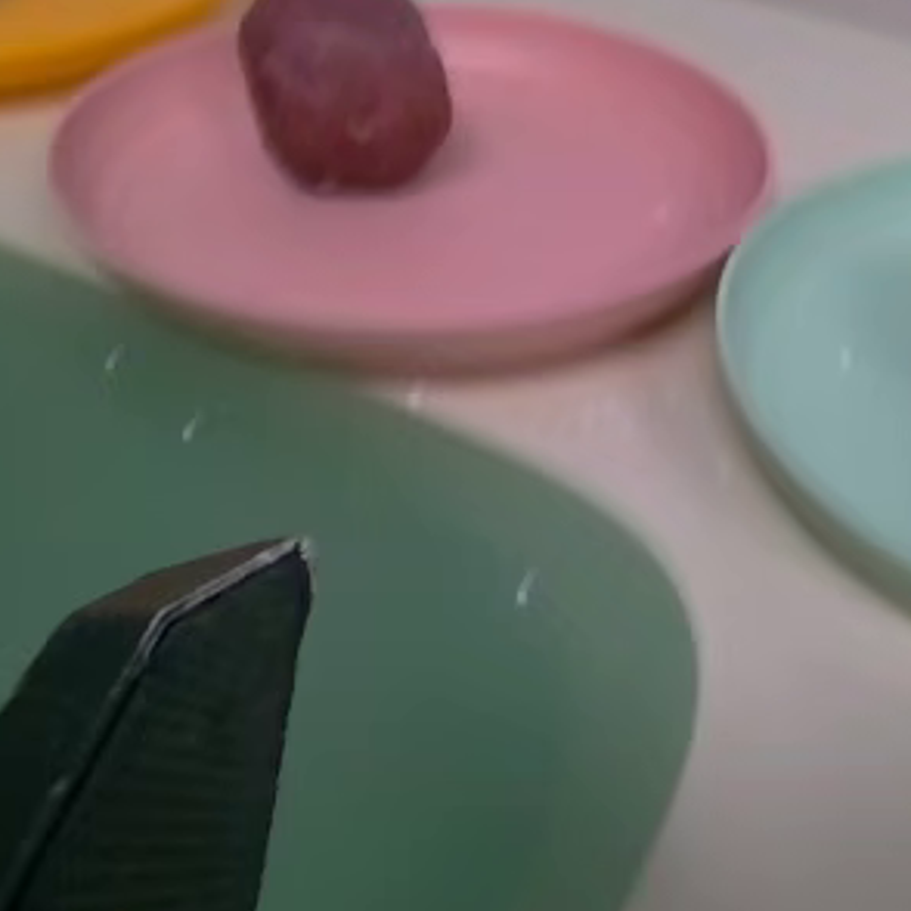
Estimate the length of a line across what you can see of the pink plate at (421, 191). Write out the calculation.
Physical span ≈ 18.3 cm
Endpoints: (78, 223), (766, 159)
Apparent span = √((766 − 78)² + (223 − 159)²) = 691 px
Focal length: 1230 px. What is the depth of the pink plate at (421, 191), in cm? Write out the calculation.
Depth = focal length × physical span ÷ apparent span = 1230 × 18.3 ÷ 691 = 32.6 cm
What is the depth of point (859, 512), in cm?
24.9
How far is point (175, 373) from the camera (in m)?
0.282
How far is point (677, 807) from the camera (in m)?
0.201
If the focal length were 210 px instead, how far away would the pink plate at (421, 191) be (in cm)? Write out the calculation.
Depth = focal length × physical span ÷ apparent span = 210 × 18.3 ÷ 691 = 5.6 cm
